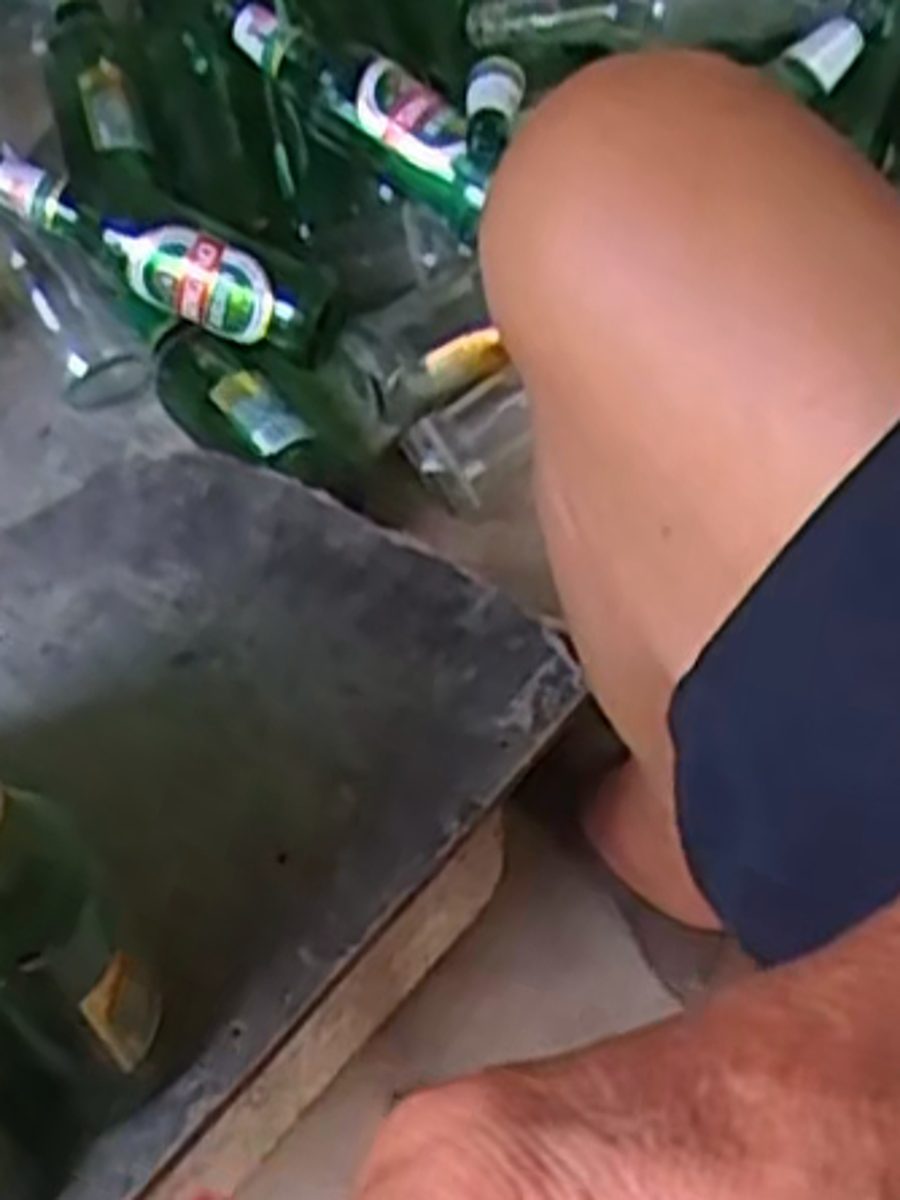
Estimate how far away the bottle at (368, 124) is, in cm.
105.0
